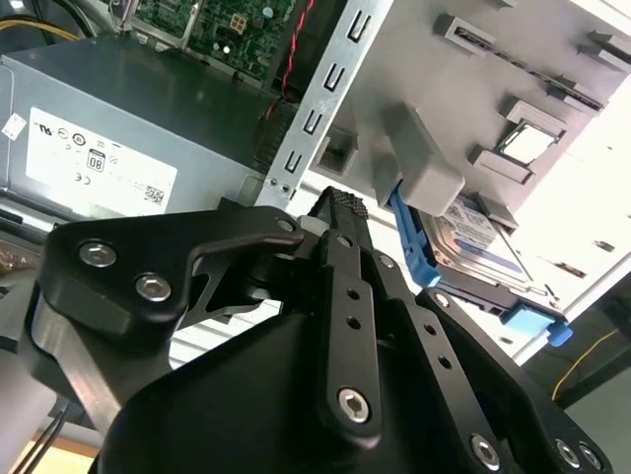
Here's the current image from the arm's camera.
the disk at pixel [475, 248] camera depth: 281mm
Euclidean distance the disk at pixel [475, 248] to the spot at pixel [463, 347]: 195mm
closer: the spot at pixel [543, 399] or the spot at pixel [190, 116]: The spot at pixel [543, 399]
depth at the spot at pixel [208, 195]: 219mm
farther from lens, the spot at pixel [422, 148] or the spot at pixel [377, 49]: The spot at pixel [377, 49]
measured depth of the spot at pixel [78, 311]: 68mm
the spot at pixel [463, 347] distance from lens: 103mm
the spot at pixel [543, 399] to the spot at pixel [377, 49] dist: 295mm
